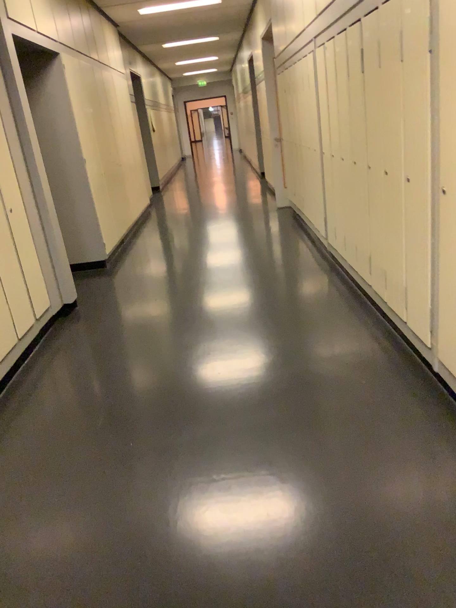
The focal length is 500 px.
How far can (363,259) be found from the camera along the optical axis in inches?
135

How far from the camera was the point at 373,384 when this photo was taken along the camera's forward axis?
257 centimetres

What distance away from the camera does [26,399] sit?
113 inches

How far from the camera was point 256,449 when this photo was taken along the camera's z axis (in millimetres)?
2199

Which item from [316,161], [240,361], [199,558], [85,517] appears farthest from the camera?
[316,161]

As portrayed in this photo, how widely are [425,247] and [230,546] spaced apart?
150 centimetres

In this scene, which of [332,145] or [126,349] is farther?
[332,145]

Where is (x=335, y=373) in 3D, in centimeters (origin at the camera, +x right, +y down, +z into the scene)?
(59, 41, 273)

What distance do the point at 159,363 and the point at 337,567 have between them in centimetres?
176

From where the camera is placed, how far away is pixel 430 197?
2.15 metres

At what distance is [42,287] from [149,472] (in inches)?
83.4

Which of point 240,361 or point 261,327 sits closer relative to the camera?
point 240,361

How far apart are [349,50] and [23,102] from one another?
235 cm

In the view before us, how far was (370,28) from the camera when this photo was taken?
2.69 metres

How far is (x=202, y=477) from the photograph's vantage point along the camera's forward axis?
2.07 meters

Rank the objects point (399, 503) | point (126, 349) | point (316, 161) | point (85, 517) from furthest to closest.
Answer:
point (316, 161) > point (126, 349) > point (85, 517) > point (399, 503)

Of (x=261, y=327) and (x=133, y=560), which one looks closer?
(x=133, y=560)

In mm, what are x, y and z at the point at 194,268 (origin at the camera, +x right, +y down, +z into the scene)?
(-316, -285, 4953)

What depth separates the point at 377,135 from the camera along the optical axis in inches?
109

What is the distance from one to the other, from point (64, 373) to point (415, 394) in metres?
2.04

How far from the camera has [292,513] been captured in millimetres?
1818

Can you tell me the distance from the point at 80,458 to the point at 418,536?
1.44m

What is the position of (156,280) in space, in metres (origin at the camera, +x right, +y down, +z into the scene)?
(-0.66, -0.16, 4.75)
